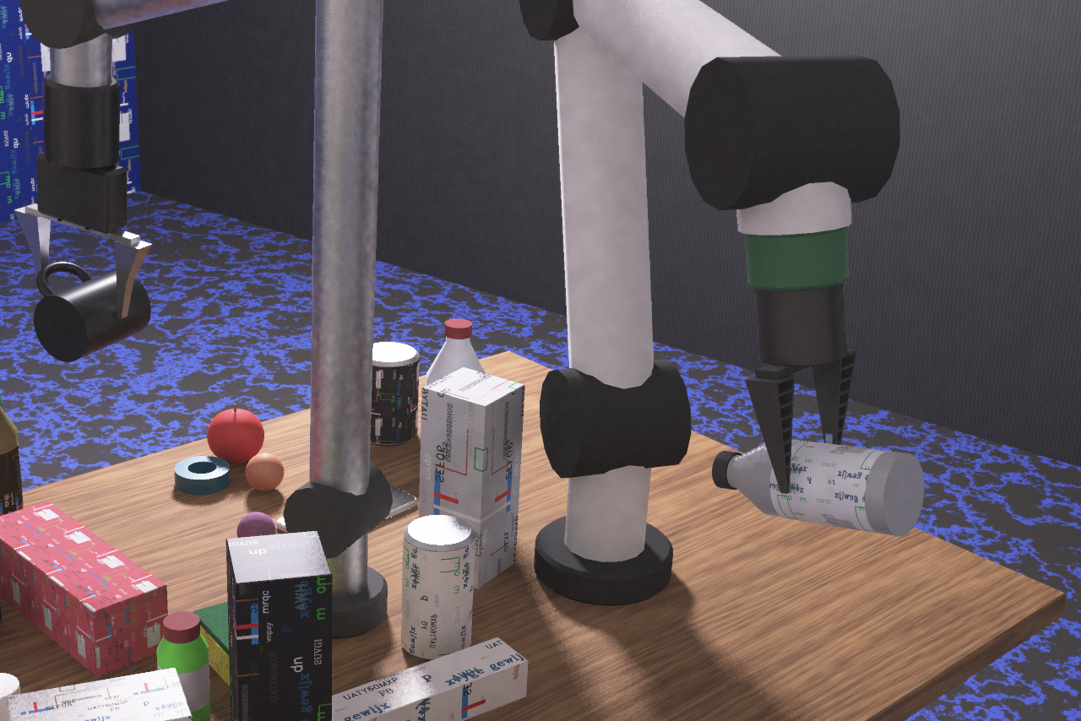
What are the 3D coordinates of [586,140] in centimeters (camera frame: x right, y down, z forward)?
(4.4, -20.9, 143.7)

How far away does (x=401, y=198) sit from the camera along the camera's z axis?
16.013 ft

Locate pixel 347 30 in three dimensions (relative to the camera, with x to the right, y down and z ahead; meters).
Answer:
(-0.157, -0.268, 1.229)

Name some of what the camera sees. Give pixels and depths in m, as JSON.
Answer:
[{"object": "can", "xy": [437, 586], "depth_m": 1.363}]

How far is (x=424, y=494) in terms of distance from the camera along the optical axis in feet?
4.99

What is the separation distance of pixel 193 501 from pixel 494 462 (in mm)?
387

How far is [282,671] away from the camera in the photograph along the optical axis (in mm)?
1137

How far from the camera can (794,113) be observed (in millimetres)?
1046

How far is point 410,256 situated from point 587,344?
11.518 ft

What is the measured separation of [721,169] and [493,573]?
23.84 inches

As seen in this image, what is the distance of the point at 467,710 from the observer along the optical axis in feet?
4.30

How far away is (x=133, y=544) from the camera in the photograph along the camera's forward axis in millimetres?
1572

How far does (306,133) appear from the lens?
5059 mm

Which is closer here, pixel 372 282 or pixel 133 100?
pixel 372 282

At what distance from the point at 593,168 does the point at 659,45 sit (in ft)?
0.75

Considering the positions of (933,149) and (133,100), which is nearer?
(933,149)

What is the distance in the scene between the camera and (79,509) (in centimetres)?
163.7

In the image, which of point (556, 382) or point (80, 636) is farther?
point (556, 382)
